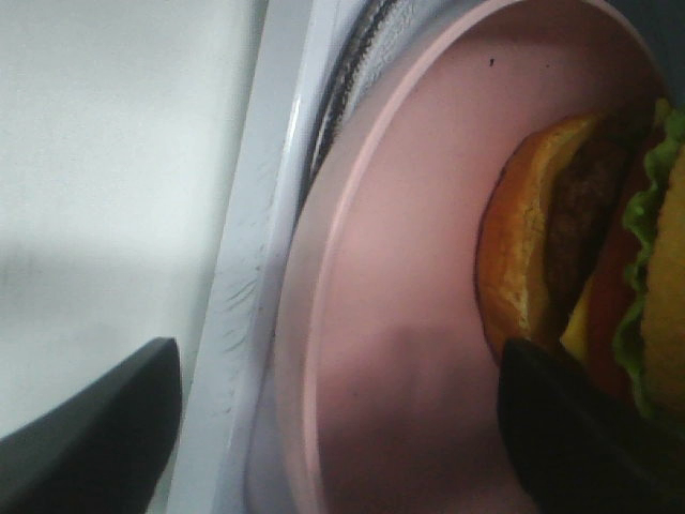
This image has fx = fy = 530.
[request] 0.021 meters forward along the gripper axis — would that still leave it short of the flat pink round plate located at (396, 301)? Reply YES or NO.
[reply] YES.
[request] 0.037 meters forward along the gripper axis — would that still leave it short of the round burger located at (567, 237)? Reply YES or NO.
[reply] YES.
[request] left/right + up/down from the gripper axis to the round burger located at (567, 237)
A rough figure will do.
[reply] Right: 0.07 meters, up: 0.01 meters.
